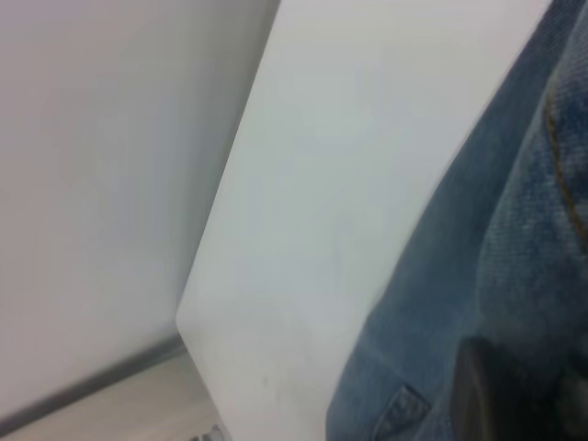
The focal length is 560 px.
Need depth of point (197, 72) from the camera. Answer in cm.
Estimated at 39 cm.
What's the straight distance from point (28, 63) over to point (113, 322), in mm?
It's about 474 mm.
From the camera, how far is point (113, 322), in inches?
29 in from the camera.
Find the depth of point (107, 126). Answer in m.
Somewhere near 0.40 m.
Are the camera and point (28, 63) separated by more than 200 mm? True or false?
true
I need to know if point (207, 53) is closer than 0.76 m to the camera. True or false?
true
